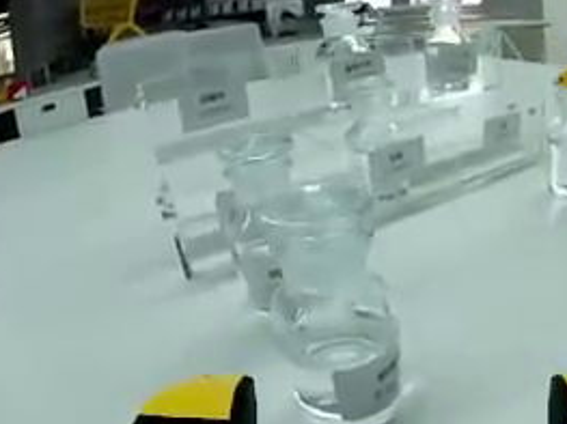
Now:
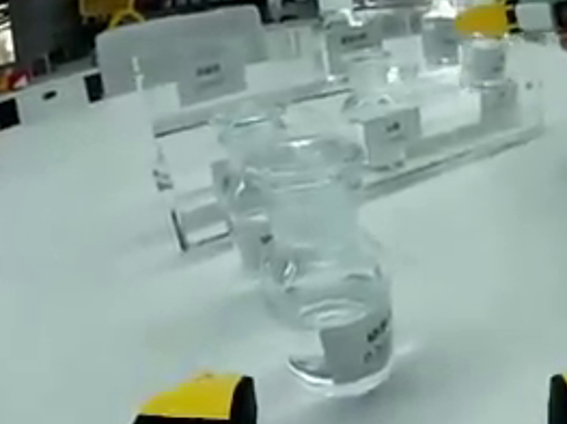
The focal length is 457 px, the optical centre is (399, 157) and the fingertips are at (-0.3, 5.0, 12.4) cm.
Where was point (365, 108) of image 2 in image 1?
[369, 137]
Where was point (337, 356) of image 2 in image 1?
[347, 395]
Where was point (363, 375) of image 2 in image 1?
[372, 412]
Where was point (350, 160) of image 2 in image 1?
[362, 210]
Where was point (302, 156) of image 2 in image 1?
[313, 204]
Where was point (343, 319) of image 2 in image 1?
[353, 361]
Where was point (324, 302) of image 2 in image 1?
[333, 340]
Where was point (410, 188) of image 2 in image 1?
[414, 216]
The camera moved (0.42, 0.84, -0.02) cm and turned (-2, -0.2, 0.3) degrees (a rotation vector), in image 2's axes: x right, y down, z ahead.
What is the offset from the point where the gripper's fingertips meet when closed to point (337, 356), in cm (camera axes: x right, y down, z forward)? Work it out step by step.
In image 1: (347, 395)
Lens distortion: too large to triangulate
Depth by eye ≈ 14.4 cm
Right of the camera ≈ -2.1 cm
Down from the camera ≈ 6.8 cm
From the fingertips = (right, down, depth) − fingertips = (-2.1, 6.8, 14.4) − (-0.3, 5.0, 12.4) = (-1.8, 1.8, 2.0) cm
Between the fingers? no
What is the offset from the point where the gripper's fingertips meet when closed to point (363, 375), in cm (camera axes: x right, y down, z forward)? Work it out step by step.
In image 1: (372, 412)
Lens distortion: too large to triangulate
Depth by eye ≈ 15.2 cm
Right of the camera ≈ -1.3 cm
Down from the camera ≈ 7.9 cm
From the fingertips = (right, down, depth) − fingertips = (-1.3, 7.9, 15.2) − (-0.3, 5.0, 12.4) = (-1.0, 2.9, 2.8) cm
Between the fingers? no
